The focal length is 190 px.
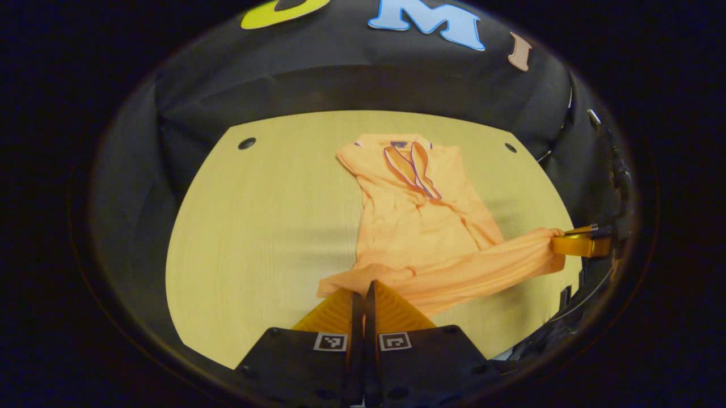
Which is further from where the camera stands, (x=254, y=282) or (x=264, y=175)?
(x=264, y=175)

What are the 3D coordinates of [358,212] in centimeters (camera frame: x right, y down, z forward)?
(-0.9, 0.8, 30.2)

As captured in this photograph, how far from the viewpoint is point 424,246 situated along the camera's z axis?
0.885 feet

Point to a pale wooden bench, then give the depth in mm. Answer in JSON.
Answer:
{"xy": [255, 226], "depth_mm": 278}

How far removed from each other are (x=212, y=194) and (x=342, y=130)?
0.378m

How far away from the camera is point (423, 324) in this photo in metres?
0.076

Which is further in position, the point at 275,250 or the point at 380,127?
the point at 380,127

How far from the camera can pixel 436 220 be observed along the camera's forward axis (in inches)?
11.65

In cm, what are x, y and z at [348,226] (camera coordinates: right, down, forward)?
(-2.4, 3.4, 28.6)

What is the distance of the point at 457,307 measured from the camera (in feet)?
0.693

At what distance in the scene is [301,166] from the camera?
1.188 feet

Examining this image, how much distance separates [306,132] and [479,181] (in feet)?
1.521

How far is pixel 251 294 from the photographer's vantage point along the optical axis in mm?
212

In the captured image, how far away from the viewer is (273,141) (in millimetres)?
418

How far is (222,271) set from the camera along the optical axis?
0.742 ft

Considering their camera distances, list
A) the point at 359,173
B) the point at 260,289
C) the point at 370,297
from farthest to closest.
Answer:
1. the point at 359,173
2. the point at 260,289
3. the point at 370,297

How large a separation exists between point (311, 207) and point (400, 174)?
18.0 centimetres

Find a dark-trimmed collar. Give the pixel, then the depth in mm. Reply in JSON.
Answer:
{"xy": [420, 162], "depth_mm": 352}

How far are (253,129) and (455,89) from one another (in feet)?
2.255
